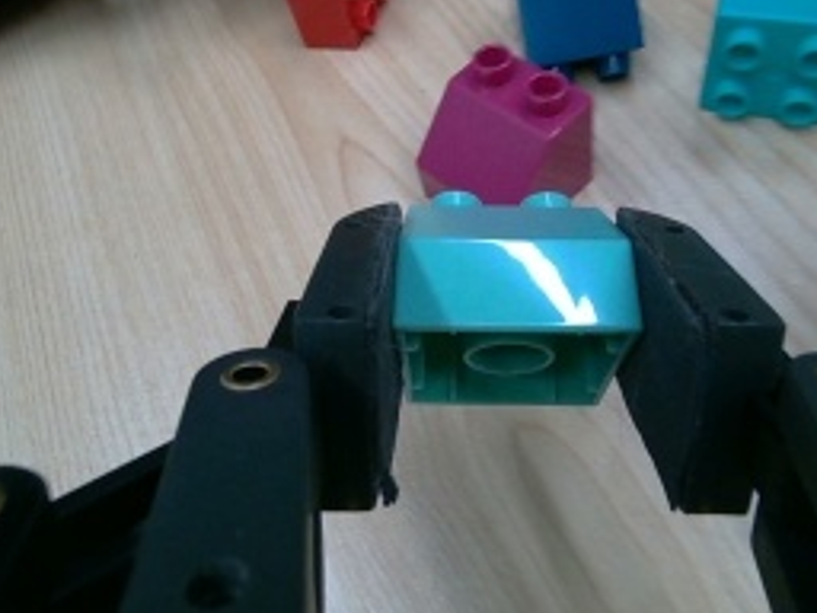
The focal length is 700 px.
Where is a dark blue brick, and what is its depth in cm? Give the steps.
Location: (579, 4)
Edge pixels: (522, 19), (635, 3)
Size in pixels = √((635 − 522)² + (19 − 3)²) = 114 px
Actual size ≈ 3.0 cm
Distance = focal length × actual size / size in pixels = 700 × 3.0 / 114 = 18.4 cm
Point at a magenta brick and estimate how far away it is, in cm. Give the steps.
Location: (512, 122)
Edge pixels: (432, 124), (592, 124)
Size in pixels = 592 − 432 = 160 px
Actual size ≈ 3.8 cm
Distance = focal length × actual size / size in pixels = 700 × 3.8 / 160 = 16.6 cm
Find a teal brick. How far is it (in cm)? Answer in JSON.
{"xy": [515, 308], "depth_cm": 9.2}
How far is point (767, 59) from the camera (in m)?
0.164
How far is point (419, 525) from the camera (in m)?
0.137
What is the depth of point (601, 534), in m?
0.131
